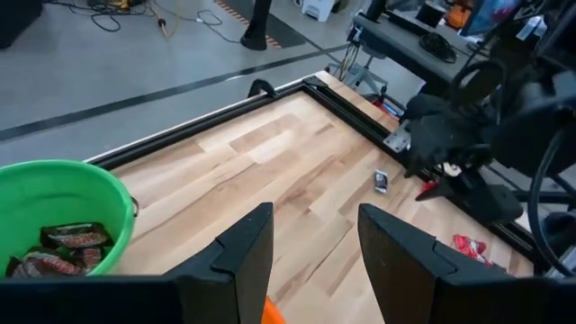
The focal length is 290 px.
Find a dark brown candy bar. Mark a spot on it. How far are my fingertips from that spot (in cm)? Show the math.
Where the fingertips would meet: at (317, 215), depth ~ 11.0 cm
Dark brown candy bar: at (78, 235), depth ~ 36.5 cm
Forward = object depth - fingertip depth = 36.5 - 11.0 = 25.5 cm
Right of the fingertips ~ -27.8 cm
Down from the fingertips ~ 7.0 cm
Straight-line distance = sqrt(forward**2 + right**2 + down**2) = sqrt(25.5**2 + (-27.8)**2 + 7.0**2) = 38.4 cm
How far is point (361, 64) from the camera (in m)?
2.911
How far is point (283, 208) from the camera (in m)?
0.553
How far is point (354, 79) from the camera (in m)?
2.752
